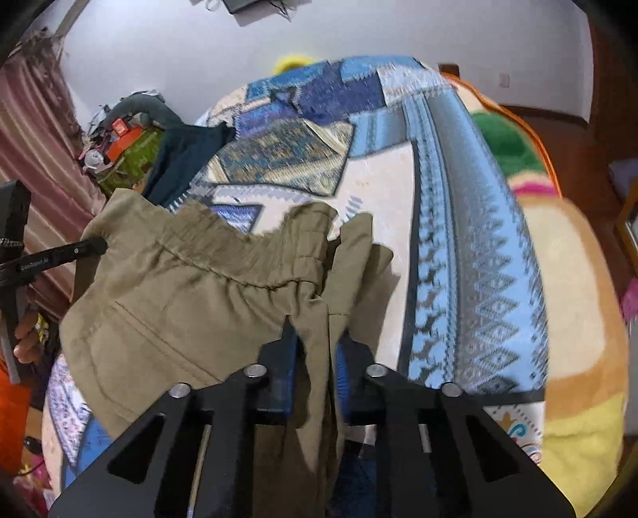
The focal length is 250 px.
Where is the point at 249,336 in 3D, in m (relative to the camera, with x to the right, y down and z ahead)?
(-0.038, 0.045, 0.143)

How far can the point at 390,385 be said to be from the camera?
0.069 meters

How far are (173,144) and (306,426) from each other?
1.919 ft

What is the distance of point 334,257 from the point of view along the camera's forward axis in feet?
0.490

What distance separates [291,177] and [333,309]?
0.709 ft

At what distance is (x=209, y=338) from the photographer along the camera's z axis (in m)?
0.143

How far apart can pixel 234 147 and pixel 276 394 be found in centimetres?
37.7

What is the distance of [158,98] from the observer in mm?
1144

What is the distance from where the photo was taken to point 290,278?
0.487 ft

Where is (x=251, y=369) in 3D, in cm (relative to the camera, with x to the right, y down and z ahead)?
(-2.0, 3.6, 7.7)

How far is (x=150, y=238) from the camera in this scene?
207mm

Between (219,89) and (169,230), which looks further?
(219,89)

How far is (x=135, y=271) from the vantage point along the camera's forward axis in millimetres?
184

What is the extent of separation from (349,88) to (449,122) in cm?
28.4

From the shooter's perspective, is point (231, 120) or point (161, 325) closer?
point (161, 325)

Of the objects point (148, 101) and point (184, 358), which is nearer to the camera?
point (184, 358)

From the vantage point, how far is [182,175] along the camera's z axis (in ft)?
1.419
